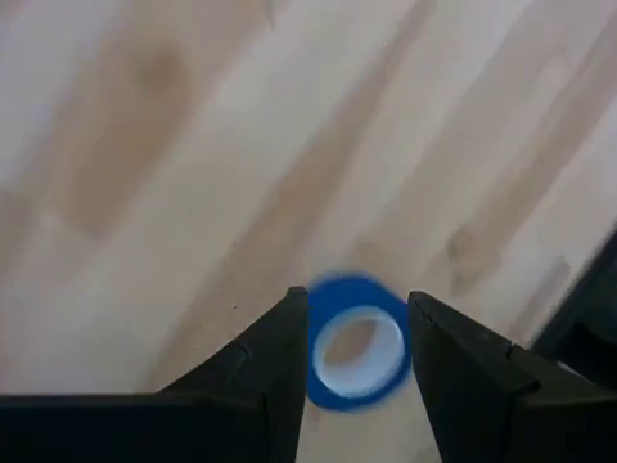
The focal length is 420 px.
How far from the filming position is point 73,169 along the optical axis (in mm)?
178

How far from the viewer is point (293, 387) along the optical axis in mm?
81

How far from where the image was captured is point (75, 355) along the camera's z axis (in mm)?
199

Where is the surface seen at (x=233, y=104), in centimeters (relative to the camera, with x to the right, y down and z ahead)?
(-3.4, -5.8, 19.4)

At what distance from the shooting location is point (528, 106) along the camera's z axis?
0.840 ft

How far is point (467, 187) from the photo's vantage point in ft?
0.840

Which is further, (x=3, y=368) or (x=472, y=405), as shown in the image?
(x=3, y=368)

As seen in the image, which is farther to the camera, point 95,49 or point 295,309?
point 95,49

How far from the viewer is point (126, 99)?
17.8cm

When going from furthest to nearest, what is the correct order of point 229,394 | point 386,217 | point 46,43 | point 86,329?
point 386,217
point 86,329
point 46,43
point 229,394

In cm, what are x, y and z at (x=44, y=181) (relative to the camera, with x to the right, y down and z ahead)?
(-11.0, -2.1, 17.6)

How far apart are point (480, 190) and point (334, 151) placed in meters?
0.106

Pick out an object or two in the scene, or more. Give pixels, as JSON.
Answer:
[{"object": "blue tape", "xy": [355, 341]}]

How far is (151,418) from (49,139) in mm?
173

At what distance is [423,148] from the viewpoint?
23.7 centimetres

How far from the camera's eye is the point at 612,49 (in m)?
0.268

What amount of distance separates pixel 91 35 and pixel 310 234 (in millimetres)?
132

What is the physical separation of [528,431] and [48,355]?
0.685ft
